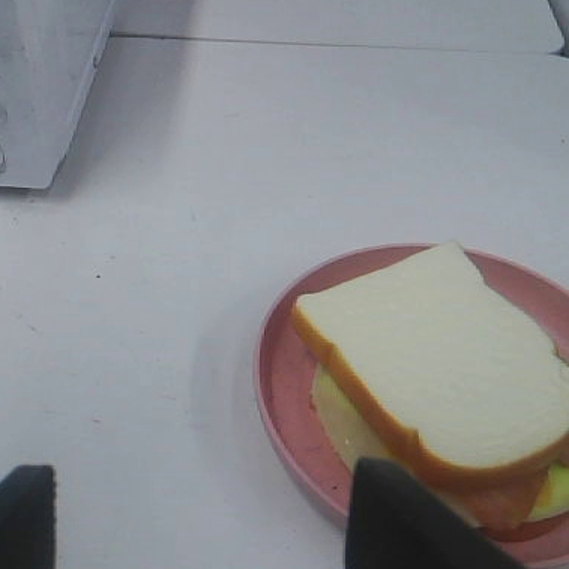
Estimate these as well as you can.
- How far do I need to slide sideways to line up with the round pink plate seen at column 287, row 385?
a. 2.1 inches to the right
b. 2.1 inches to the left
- a.
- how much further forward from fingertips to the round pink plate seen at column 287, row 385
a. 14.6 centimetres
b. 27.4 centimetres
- b.
